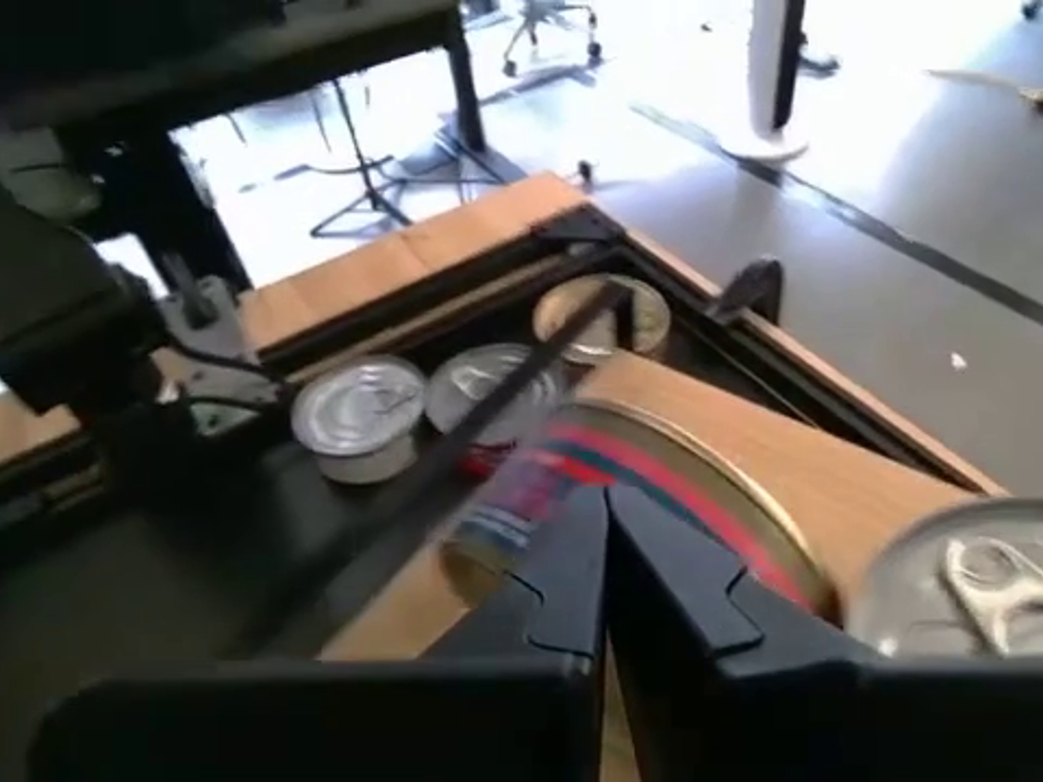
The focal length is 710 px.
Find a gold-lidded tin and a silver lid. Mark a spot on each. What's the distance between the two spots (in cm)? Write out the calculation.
Gold-lidded tin: pixel (648, 303), depth ≈ 47.1 cm
Silver lid: pixel (359, 409), depth ≈ 44.5 cm
Difference in the image plane ≈ 19.8 cm
Depth difference = 47.1 − 44.5 = 2.6 cm
Distance = √(difference in the image plane² + depth difference²) = √(19.8² + 2.6²) = 20.0 cm
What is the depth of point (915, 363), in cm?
161.5
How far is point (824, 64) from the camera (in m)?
2.801
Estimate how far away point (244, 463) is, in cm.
47.0
